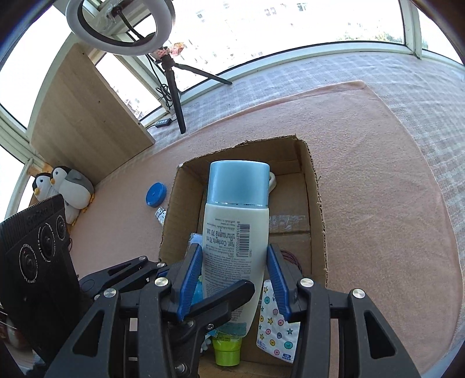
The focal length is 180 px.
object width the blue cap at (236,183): 4 cm.
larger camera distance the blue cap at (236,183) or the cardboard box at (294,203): The cardboard box.
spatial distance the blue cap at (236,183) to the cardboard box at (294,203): 12 cm.
